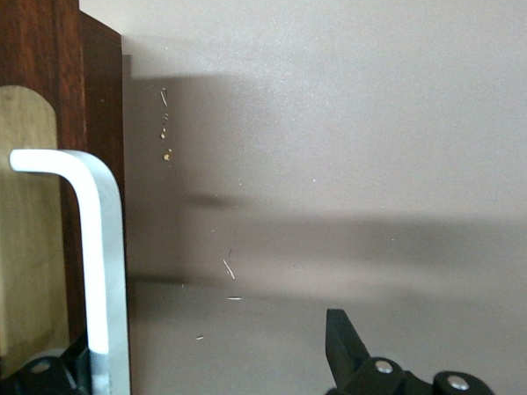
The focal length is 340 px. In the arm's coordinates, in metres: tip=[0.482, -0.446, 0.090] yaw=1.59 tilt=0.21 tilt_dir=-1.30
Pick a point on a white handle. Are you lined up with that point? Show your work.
White handle: at (90, 177)
Where the gripper would land: (261, 251)
Gap right in the image ≈ -0.028 m
Gap up in the image ≈ 0.074 m
Image right, in the arm's axes = (cos(yaw), sin(yaw)) = (cos(1.59), sin(1.59)) = (-0.019, 1.000)
Image up, in the arm's axes = (-sin(yaw), cos(yaw)) = (-1.000, -0.019)
Move = gap right × image right + gap up × image up = -0.028 × (-0.019, 1.000) + 0.074 × (-1.000, -0.019) = (-0.073, -0.029) m
Target = tip + move = (0.482, -0.446) + (-0.073, -0.029) = (0.409, -0.475) m
Length of the move = √((-0.073)² + (-0.029)²) = 0.079 m
Lined up (within 0.02 m)? 0.079 ≥ 0.02, so no
